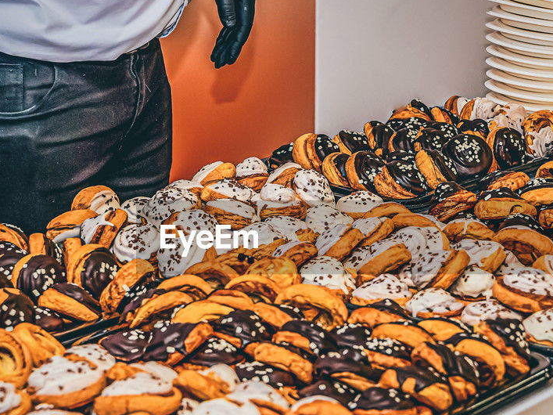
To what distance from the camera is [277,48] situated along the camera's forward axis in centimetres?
255

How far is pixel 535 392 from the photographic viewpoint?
40.8 inches

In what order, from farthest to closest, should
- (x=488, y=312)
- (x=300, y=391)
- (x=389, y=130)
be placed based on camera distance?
(x=389, y=130), (x=488, y=312), (x=300, y=391)

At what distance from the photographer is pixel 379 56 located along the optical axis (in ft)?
7.88

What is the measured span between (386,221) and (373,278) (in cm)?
19

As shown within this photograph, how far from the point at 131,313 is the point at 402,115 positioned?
1.35 m

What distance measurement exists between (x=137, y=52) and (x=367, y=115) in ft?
2.40

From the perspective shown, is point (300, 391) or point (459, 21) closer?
point (300, 391)

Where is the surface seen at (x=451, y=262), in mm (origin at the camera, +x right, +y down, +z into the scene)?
(251, 79, 1238)

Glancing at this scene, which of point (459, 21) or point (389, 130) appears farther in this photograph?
point (459, 21)

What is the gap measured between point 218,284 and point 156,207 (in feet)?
1.10

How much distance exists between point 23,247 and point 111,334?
0.35 meters

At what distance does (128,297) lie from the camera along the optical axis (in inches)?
47.6

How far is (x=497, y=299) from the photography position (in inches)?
46.8

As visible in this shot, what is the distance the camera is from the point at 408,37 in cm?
247

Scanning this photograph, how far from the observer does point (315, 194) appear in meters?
1.69

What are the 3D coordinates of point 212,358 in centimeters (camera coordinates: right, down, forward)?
(-7, 18, 101)

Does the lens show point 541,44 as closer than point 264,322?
No

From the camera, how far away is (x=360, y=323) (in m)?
1.10

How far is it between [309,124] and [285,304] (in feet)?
4.93

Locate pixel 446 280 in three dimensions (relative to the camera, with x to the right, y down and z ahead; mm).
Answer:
(239, 103, 1215)

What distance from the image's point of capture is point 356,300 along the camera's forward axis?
1189mm

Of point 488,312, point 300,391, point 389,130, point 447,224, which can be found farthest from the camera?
point 389,130
